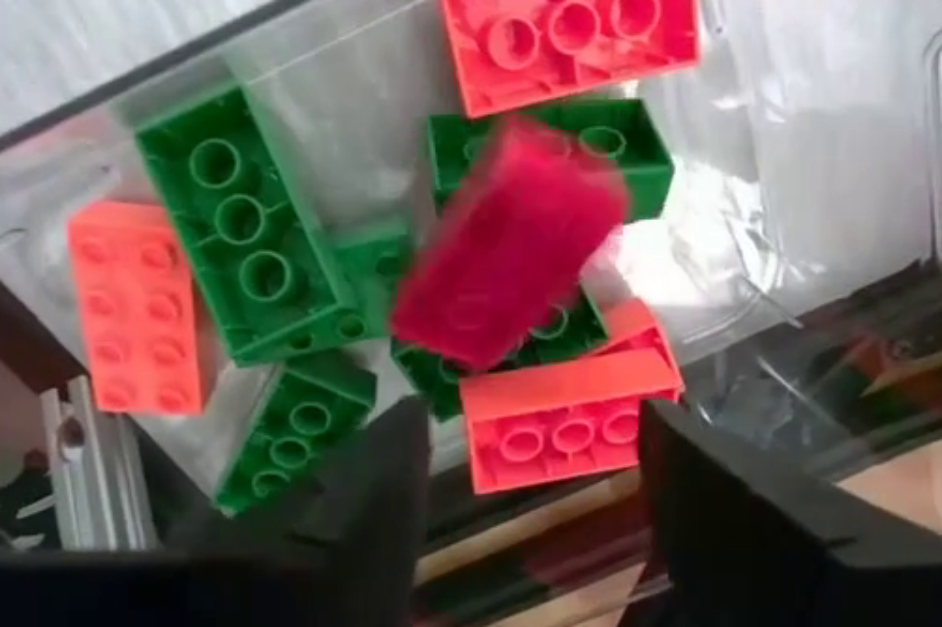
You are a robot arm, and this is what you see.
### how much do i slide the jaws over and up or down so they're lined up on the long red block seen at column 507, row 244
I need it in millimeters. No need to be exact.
7 to the left / 25 up

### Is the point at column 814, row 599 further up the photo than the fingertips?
no

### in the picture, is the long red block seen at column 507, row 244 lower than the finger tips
no

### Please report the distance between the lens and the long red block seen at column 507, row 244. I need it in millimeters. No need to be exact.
127

